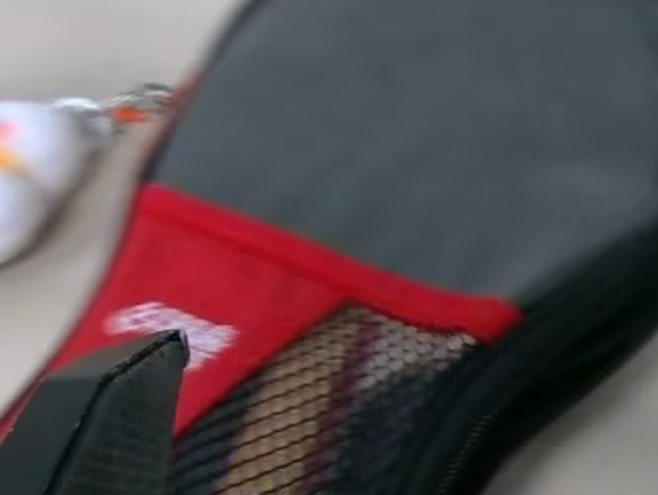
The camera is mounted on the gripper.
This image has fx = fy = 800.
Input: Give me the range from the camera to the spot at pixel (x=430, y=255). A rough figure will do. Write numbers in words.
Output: Twenty-two centimetres
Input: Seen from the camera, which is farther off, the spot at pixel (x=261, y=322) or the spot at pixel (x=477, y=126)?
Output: The spot at pixel (x=477, y=126)
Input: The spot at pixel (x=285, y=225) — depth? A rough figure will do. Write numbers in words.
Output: Twenty-four centimetres
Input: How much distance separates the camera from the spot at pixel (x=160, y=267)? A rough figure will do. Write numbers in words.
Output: Twenty-three centimetres
